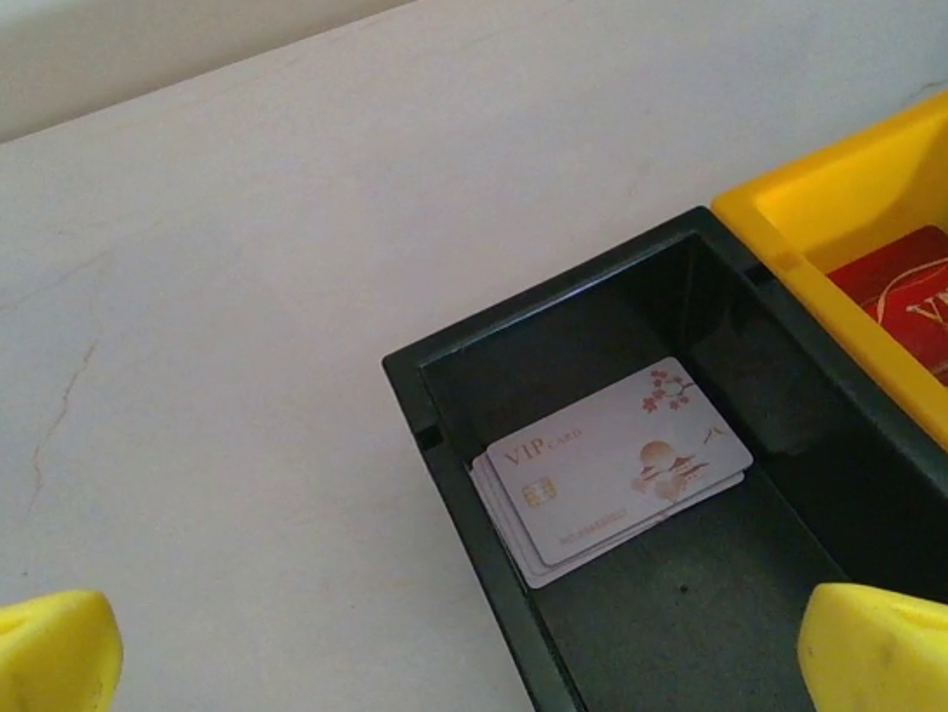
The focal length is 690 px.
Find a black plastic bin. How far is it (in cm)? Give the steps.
Position in the image: (656, 660)
Edge pixels: (598, 257), (813, 708)
Span in pixels = √((813 − 598)² + (708 − 257)²) = 500 px
Real span ≈ 15.6 cm
Depth = focal length × real span ÷ span in pixels = 690 × 15.6 ÷ 500 = 21.5 cm
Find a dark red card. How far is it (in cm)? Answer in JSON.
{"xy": [929, 291], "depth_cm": 26.2}
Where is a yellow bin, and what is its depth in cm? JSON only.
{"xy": [926, 167], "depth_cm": 24.4}
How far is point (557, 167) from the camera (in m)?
0.361
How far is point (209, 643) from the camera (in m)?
0.265
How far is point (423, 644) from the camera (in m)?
0.248
